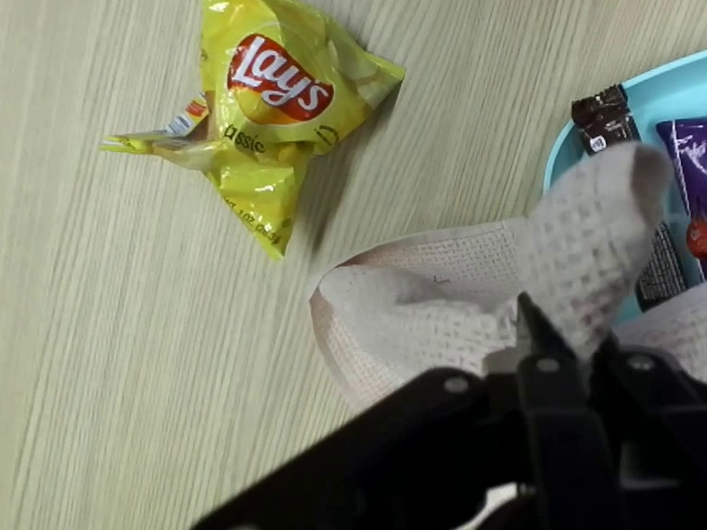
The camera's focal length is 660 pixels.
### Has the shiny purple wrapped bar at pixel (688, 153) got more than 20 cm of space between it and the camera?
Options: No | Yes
Yes

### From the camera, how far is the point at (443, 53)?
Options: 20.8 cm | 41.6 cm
41.6 cm

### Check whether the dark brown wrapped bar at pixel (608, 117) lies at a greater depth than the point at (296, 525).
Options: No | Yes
Yes

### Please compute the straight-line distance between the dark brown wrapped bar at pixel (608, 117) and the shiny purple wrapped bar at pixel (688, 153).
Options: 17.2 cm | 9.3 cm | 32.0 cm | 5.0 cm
5.0 cm

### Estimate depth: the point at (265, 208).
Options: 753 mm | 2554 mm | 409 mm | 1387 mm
409 mm

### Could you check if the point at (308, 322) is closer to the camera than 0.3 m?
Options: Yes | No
No

